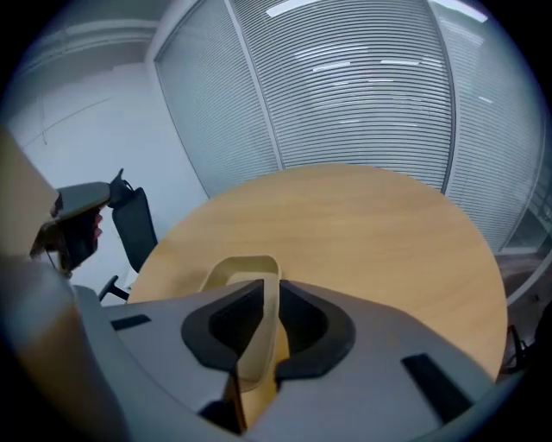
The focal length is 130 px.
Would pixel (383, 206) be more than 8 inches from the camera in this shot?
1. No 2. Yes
2
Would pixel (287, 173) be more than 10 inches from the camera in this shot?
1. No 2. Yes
2
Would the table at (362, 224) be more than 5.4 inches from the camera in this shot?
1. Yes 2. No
1
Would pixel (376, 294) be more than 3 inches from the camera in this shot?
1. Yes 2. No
1
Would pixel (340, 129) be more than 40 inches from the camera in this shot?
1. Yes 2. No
2
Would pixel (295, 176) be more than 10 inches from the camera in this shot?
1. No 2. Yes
2
